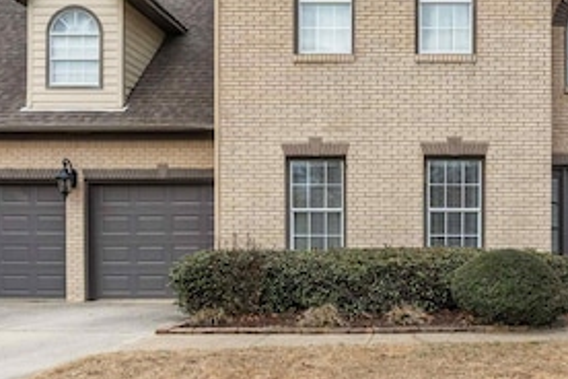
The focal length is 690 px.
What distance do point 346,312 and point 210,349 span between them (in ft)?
6.96

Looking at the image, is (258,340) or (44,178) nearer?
(258,340)

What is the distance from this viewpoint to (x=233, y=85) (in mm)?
11241

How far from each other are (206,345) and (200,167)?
4647 millimetres

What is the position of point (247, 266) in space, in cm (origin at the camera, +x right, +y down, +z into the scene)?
(-47, 108, 1021)

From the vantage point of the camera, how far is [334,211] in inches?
442

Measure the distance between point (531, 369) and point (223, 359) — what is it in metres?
3.37

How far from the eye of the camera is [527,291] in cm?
881

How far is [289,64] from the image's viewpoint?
11.1 metres

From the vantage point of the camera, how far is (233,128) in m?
11.3

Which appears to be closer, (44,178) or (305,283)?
(305,283)

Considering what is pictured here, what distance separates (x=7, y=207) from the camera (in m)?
14.1

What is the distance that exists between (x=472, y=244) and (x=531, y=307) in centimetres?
214

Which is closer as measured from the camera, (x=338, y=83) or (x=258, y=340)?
(x=258, y=340)

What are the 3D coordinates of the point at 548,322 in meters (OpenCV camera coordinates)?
(3.57, 1.82, 9.01)

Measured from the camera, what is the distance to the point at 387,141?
35.5 ft

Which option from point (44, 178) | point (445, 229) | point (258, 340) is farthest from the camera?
point (44, 178)

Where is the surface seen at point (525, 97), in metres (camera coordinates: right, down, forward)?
(3.79, -1.43, 10.29)

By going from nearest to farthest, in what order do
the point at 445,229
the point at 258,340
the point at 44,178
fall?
the point at 258,340 < the point at 445,229 < the point at 44,178

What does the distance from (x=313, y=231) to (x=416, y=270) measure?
2124 millimetres

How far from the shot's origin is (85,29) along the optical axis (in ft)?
44.1

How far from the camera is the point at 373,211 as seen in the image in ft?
36.1

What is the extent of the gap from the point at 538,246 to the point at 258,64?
5308 mm
